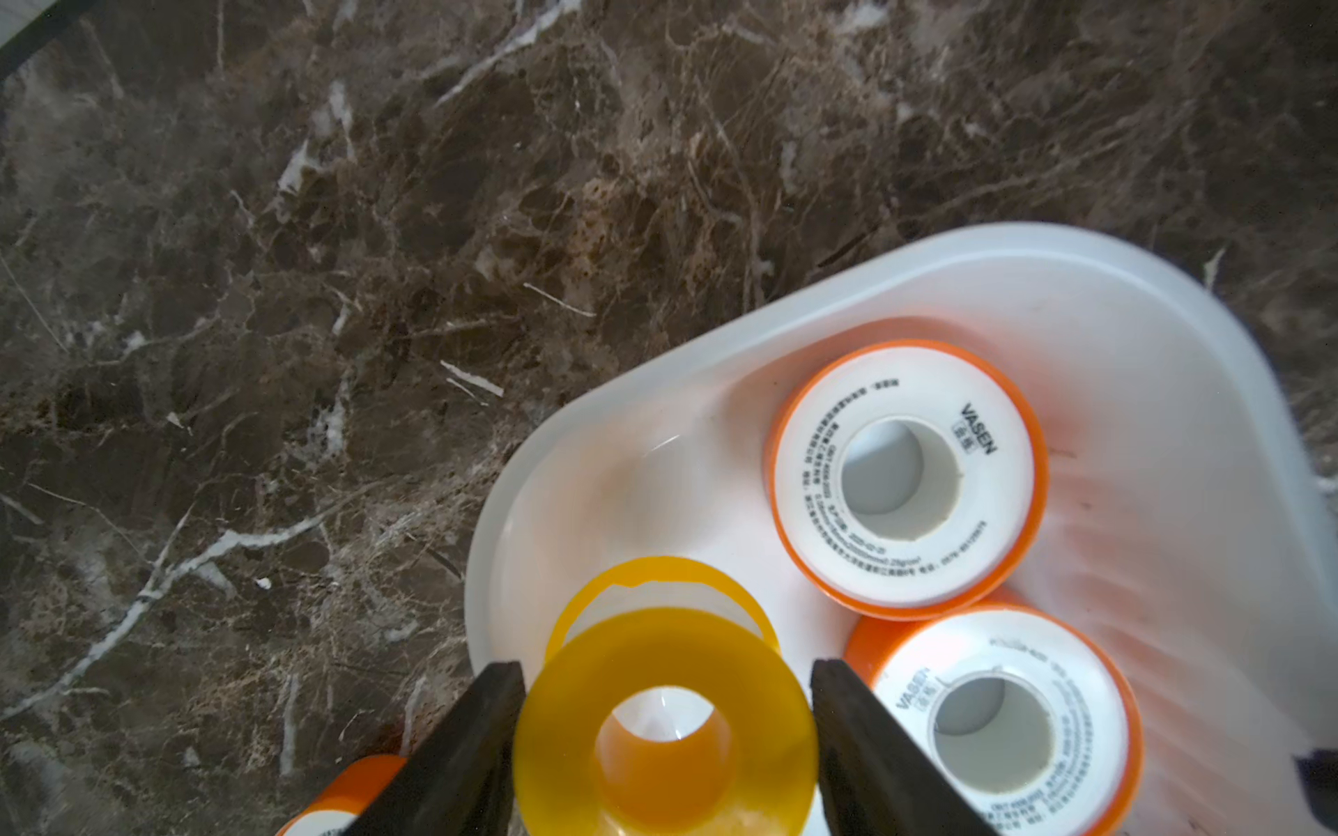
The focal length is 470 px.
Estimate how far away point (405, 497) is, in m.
0.178
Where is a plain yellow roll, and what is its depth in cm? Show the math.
Location: (732, 779)
Edges: (518, 721), (813, 721)
Apparent span = 813 - 518 = 295 px
True span ≈ 5.3 cm
Depth = focal length × true span / apparent span = 470 × 5.3 / 295 = 8.4 cm
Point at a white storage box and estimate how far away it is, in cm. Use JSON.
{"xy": [1182, 559], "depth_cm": 10.3}
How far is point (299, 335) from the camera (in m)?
0.180
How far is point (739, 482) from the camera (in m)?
0.158
